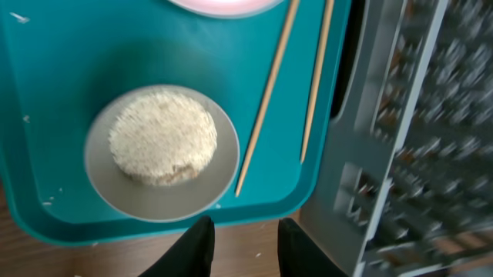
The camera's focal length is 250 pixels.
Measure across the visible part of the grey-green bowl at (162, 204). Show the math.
Actual size: about 12.9 cm
Edges: (85, 153), (239, 153)
Apparent size = 239 - 85 = 154 px
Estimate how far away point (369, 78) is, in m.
0.24
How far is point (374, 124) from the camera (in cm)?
23.4
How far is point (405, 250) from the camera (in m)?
0.33
